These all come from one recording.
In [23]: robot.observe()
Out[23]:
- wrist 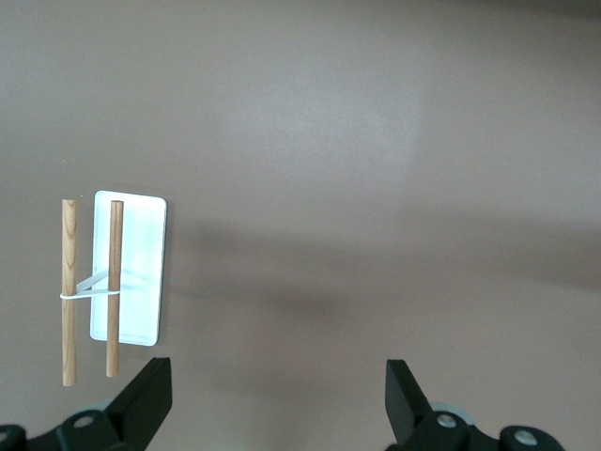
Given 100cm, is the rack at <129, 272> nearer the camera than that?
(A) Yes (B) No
A
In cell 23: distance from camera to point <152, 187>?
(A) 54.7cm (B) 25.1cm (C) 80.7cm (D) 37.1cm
A
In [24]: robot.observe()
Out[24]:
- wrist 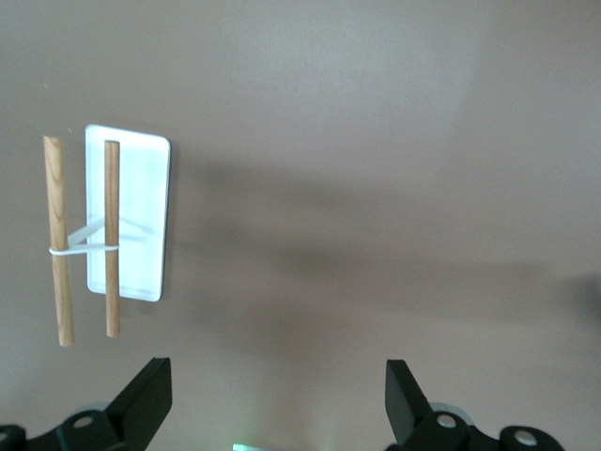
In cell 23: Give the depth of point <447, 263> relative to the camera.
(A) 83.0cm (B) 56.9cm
B
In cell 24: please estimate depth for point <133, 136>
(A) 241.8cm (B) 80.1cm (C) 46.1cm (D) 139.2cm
C
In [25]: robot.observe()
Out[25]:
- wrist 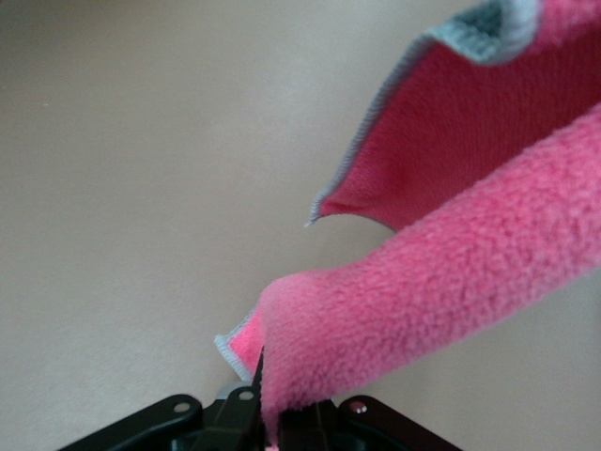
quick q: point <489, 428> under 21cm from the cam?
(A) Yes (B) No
B
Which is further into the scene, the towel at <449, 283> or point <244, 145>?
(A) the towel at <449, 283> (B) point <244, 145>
B
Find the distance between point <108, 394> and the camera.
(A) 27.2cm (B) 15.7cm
A
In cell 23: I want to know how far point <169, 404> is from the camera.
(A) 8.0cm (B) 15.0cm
B
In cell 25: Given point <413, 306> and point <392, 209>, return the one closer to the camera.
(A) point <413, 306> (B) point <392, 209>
A
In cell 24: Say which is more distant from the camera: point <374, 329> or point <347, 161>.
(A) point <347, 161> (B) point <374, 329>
B
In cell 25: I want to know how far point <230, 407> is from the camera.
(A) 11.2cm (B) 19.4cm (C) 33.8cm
A
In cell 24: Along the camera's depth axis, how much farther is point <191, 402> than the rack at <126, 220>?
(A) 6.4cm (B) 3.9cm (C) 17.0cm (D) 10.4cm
D
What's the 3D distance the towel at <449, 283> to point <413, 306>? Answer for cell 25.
1.1cm
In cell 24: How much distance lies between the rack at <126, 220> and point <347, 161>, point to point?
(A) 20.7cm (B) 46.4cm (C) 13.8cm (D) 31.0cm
D
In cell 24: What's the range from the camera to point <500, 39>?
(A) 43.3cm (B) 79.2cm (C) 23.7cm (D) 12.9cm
A
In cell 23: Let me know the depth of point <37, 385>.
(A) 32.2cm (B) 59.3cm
B
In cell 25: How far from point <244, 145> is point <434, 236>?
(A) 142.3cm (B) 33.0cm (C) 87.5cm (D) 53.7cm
B
